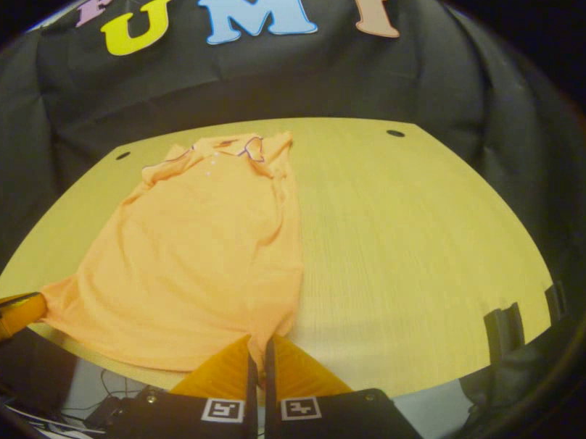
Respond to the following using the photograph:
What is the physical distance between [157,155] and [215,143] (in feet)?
0.571

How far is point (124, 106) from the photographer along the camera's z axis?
60.1 centimetres

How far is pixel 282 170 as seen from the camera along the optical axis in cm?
39.6

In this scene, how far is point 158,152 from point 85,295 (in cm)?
50.2

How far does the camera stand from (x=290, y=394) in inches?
2.81

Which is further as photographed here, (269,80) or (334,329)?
(269,80)

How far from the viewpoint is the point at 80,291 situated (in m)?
0.186

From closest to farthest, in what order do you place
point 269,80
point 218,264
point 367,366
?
point 367,366, point 218,264, point 269,80

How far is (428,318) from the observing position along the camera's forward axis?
18.8 centimetres

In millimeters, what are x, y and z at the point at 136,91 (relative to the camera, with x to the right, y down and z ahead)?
(-533, -557, 575)

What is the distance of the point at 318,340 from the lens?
18.0 cm

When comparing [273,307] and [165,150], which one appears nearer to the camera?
[273,307]

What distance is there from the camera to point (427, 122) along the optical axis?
2.213 feet

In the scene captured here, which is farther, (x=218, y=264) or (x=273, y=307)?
(x=218, y=264)

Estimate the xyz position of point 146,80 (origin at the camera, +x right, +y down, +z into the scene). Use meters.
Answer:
(-0.483, -0.590, 0.553)

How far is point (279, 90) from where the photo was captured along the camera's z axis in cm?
63.8

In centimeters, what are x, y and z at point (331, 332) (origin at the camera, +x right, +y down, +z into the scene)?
(3.9, 11.4, 18.6)

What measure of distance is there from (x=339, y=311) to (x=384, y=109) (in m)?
0.754

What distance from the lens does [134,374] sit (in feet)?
0.429

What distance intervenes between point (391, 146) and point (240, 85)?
0.504 m

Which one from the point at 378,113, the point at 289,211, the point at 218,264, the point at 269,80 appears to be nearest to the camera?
the point at 218,264

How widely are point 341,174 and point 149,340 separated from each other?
393 mm

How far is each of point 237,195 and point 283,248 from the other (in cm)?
13.9
